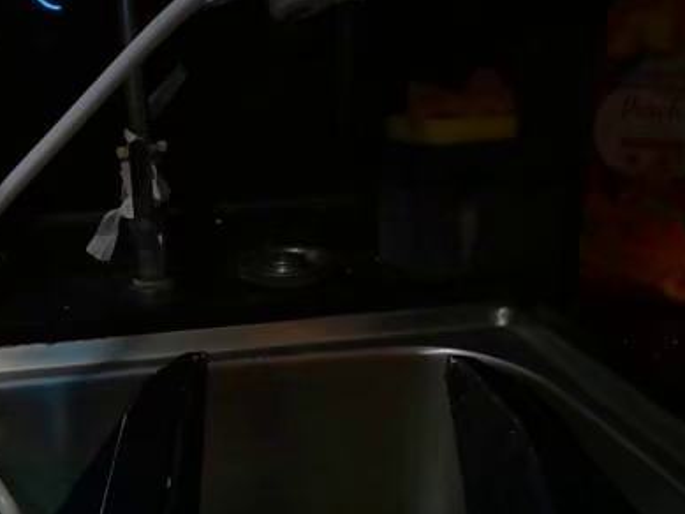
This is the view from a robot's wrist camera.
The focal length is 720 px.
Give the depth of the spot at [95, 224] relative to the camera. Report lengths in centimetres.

Approximately 55.1 centimetres

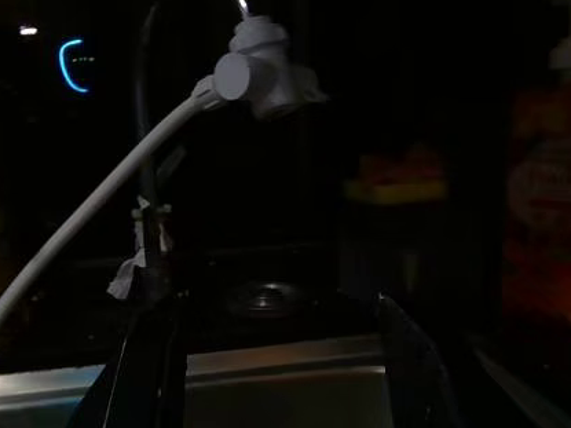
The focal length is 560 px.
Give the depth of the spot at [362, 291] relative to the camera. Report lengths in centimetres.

Approximately 54.6 centimetres

